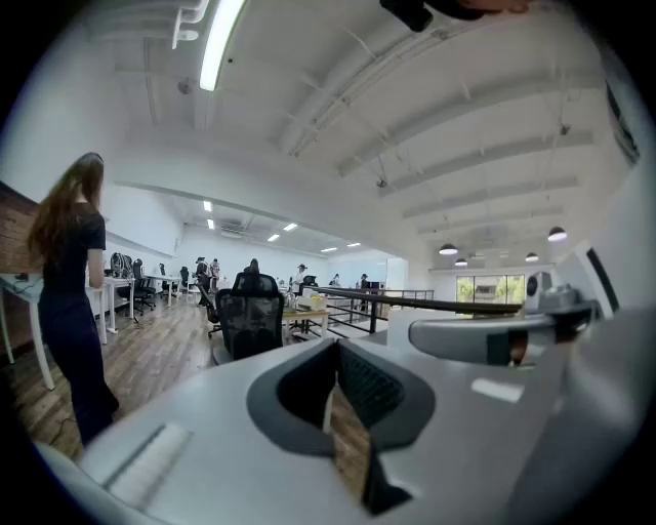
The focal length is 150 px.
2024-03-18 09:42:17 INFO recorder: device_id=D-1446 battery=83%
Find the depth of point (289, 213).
It's about 2.62 m away.
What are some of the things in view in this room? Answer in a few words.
People, desks, office chairs, lights, a railing
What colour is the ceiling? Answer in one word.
White
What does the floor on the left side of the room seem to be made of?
Wood or wood-look planks
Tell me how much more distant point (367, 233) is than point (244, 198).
About 1.89 m further away.
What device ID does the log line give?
The device ID in the log line is D-1446.
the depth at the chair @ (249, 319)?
0.99 m or so.
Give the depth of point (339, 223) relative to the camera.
Its depth is about 3.38 m.
